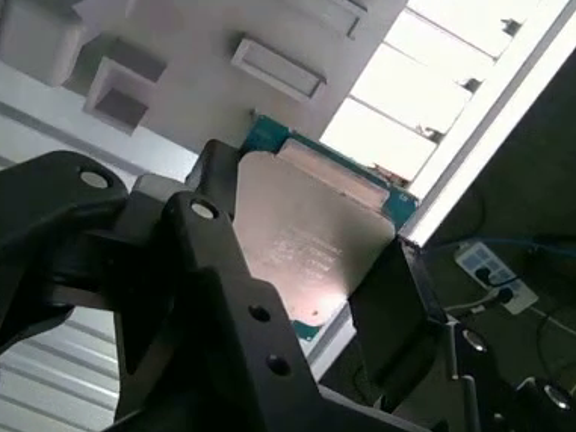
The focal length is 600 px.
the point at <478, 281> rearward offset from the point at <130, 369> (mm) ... 1302
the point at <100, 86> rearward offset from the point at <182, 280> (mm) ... 253
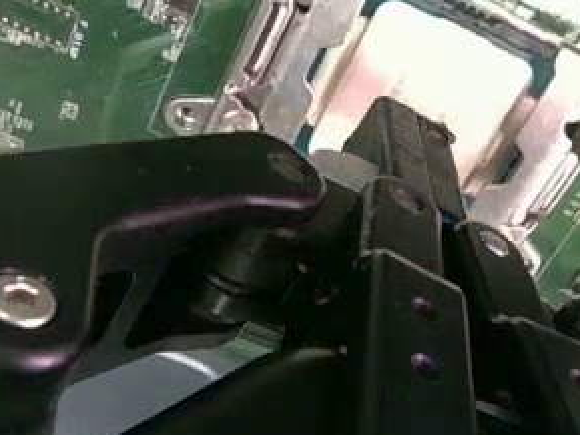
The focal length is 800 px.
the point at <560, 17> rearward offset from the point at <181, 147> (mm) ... 68
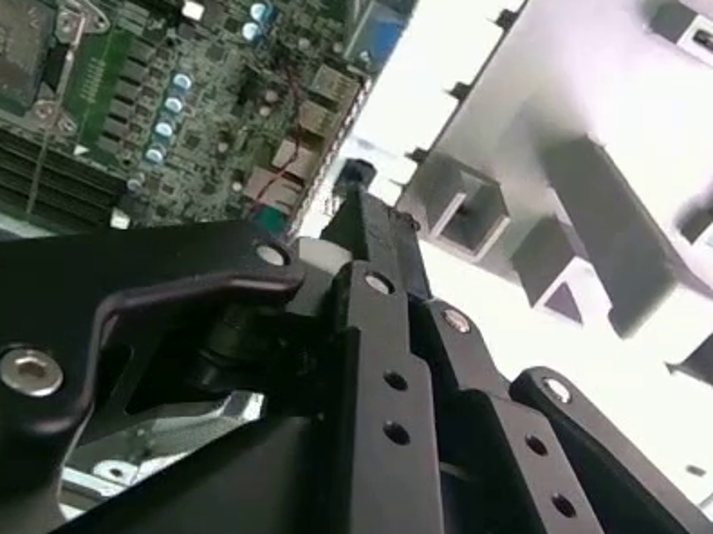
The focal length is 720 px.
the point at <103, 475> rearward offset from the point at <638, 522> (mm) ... 166
